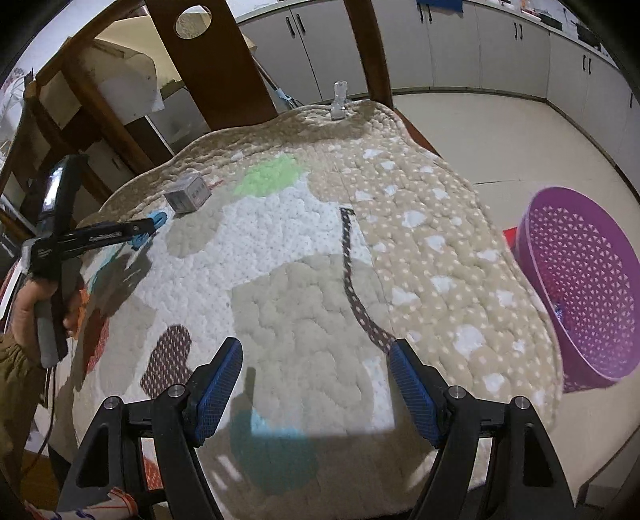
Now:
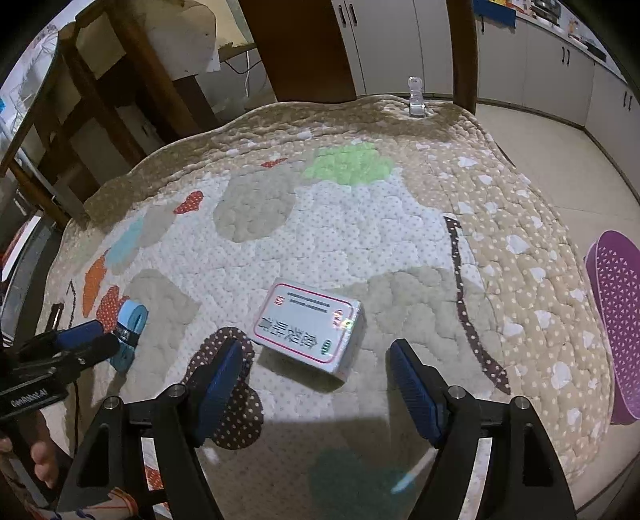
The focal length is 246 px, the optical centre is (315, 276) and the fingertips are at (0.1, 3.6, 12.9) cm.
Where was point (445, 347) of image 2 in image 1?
[331, 319]
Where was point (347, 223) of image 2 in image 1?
[258, 229]
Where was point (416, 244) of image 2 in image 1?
[311, 236]
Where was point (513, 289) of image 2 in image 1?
[405, 260]
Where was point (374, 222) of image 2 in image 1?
[279, 224]
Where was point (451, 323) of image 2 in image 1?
[336, 299]
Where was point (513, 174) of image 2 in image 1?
[418, 153]
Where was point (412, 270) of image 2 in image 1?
[304, 258]
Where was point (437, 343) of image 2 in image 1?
[324, 317]
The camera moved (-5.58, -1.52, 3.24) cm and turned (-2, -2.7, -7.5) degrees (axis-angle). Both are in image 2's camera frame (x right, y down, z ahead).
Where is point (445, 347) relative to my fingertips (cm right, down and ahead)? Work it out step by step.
Match in image 1: (331, 319)
Lens distortion: too large to triangulate
Depth by eye ≈ 11.4 cm
Right of the camera ≈ 6.9 cm
Down from the camera ≈ 3.8 cm
From the fingertips = (right, down, depth) - fingertips = (6.9, 3.8, 11.4) - (0.1, 3.6, 12.9) = (6.8, 0.2, -1.5) cm
Would the fingertips close on that exact spot? no
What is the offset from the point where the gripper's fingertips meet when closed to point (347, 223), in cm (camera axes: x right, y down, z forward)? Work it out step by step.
Match in image 1: (258, 229)
Lens distortion: small
Corrected for the turn = (258, 229) rotated by (2, 2.7, 7.5) degrees = (277, 214)
Shift in x = 277 - 347 = -70 px
Pixels from centre = 277 - 315 = -38 px
Depth = (focal length * move right - pixels from centre * move ahead) / shift = (246 * (-5.58) - (-38) * 3.24) / (-70) = (-1372.68 - (-123.12)) / (-70) = -1249.56 / (-70) = 17.9 cm
Right of the camera = (x - centre x) * depth / focal length = (347 - 315) * 17.9 / 246 = 2.3 cm
Down from the camera = (y - centre y) * depth / focal length = (223 - 276) * 17.9 / 246 = -3.9 cm
From the fingertips = (right, down, depth) - fingertips = (2.3, -3.9, 17.9) - (0.1, 3.6, 12.9) = (2.2, -7.5, 5.0) cm
Would the fingertips close on that exact spot? no
